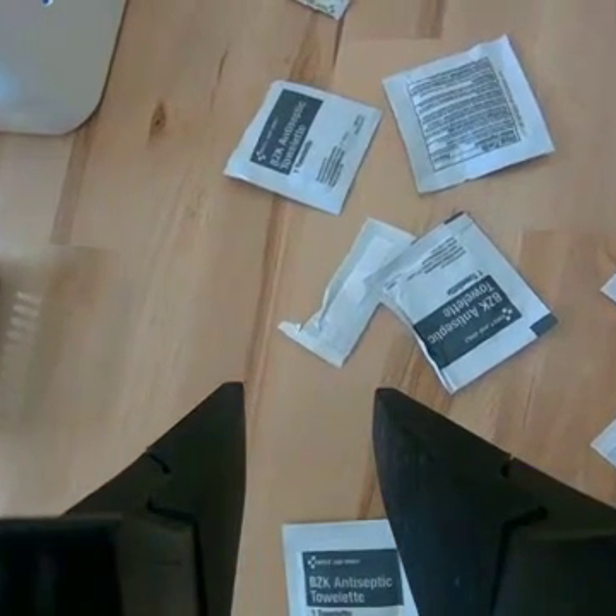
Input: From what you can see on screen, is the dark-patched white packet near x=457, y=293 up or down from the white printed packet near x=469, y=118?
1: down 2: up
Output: 1: down
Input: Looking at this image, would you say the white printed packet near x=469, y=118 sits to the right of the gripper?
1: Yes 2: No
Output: 1: Yes
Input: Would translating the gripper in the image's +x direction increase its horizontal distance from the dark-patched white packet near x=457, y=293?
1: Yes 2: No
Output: 2: No
